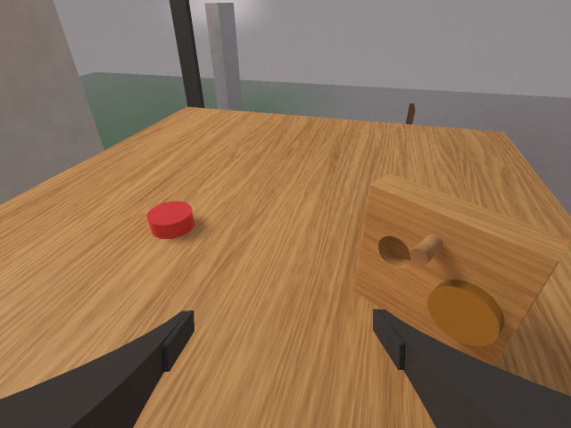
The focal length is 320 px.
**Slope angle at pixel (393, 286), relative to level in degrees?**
90 deg

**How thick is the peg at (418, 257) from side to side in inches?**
0.4 inches

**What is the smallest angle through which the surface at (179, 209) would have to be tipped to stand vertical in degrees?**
90 deg

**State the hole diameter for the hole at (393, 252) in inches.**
1.0 inches

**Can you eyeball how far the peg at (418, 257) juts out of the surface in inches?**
0.7 inches

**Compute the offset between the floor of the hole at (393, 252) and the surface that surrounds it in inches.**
0.5 inches

